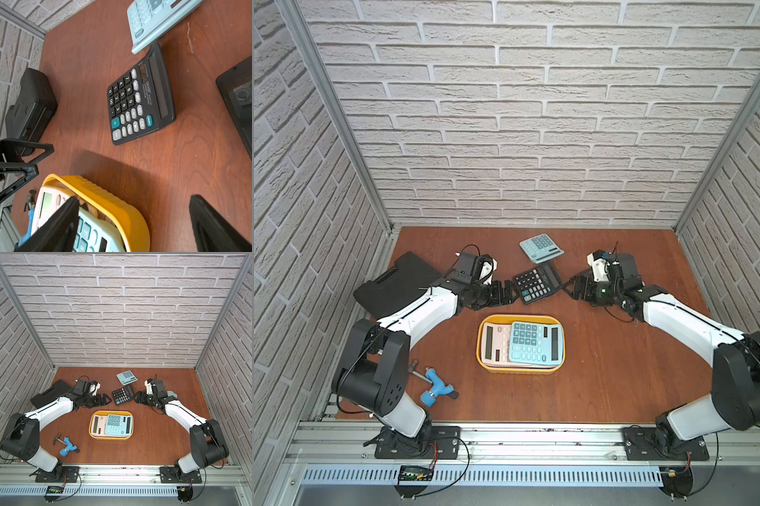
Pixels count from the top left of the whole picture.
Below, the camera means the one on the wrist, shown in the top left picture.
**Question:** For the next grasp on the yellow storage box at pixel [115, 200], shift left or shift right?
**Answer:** left

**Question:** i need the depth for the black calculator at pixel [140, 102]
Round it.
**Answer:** 23 cm.

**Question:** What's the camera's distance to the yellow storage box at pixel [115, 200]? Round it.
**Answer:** About 23 cm from the camera.

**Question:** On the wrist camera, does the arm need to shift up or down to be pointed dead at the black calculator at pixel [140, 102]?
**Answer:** Go up to aim at the black calculator at pixel [140, 102].

